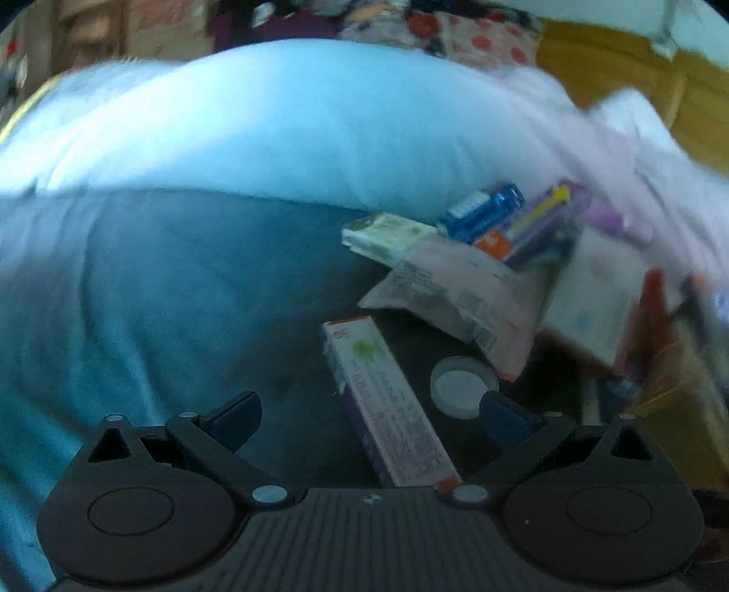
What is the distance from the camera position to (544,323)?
19.2 cm

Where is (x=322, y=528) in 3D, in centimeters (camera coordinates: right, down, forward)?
(-0.9, 3.9, 5.1)

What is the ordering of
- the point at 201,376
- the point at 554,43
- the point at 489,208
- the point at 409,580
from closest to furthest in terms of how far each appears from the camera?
the point at 409,580, the point at 201,376, the point at 489,208, the point at 554,43

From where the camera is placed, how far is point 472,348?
221 mm

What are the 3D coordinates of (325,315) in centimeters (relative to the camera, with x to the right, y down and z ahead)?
(-3.1, 0.4, 22.6)

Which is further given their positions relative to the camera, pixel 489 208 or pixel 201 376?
pixel 489 208

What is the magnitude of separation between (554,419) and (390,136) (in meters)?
0.317

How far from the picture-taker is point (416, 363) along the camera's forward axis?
0.209m

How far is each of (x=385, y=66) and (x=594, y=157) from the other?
0.273m

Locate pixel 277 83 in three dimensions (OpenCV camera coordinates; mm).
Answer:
(-108, -254, 313)

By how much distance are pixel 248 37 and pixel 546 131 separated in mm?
1431

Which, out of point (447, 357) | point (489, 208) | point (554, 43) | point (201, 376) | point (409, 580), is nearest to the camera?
point (409, 580)

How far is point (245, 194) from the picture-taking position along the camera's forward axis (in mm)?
352

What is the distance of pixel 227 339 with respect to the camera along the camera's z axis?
198mm

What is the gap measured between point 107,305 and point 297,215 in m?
0.197

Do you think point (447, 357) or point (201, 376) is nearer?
point (201, 376)

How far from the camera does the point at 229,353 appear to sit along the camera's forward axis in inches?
7.49

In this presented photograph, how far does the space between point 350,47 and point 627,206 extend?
1.248 ft

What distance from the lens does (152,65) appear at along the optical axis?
50.8cm

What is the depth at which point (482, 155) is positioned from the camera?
1.055 feet

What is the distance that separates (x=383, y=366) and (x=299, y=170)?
0.829 ft

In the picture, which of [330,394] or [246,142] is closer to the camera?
[330,394]

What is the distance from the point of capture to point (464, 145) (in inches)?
12.63
